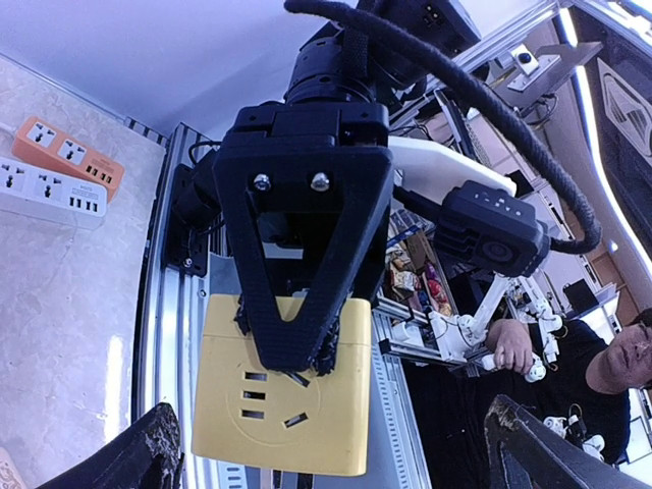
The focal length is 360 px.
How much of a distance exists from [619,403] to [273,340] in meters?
1.035

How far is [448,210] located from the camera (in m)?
0.150

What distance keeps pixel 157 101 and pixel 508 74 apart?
2.232 ft

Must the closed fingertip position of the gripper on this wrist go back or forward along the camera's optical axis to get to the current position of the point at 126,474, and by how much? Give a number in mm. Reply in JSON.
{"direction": "back", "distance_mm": 31}

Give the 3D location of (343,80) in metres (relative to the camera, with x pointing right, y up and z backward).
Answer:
(0.009, 0.091, -0.186)

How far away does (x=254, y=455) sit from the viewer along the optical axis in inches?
3.83

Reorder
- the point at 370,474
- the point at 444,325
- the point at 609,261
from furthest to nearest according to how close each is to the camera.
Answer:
the point at 609,261 → the point at 444,325 → the point at 370,474

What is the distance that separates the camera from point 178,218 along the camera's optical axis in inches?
19.40

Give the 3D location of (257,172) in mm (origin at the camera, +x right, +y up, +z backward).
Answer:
(-25, 26, -124)

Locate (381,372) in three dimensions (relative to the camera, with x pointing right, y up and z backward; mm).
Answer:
(114, -266, -717)

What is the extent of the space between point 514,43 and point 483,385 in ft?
2.893

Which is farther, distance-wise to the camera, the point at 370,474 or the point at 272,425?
the point at 370,474

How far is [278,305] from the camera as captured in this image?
0.375 ft

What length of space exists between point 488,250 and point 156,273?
40.4 centimetres

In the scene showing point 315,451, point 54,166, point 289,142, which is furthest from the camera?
point 54,166

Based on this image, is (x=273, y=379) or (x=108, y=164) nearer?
(x=273, y=379)

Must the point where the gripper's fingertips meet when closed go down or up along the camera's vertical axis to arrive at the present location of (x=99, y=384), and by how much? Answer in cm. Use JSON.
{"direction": "down", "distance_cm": 9.2}

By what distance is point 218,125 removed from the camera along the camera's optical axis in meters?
0.649

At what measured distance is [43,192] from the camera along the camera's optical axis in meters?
0.314

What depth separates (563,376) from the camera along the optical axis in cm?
79.1

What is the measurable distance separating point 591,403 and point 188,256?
3.259ft

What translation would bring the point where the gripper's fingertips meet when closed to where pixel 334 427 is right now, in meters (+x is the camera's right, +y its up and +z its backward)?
(0.001, -0.004, -0.005)

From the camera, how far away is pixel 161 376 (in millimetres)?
361

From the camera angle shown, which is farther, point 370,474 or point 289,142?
point 370,474

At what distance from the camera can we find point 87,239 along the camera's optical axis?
36.8 cm

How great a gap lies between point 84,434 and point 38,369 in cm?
7.7

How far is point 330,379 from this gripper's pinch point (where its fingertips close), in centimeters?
1.5
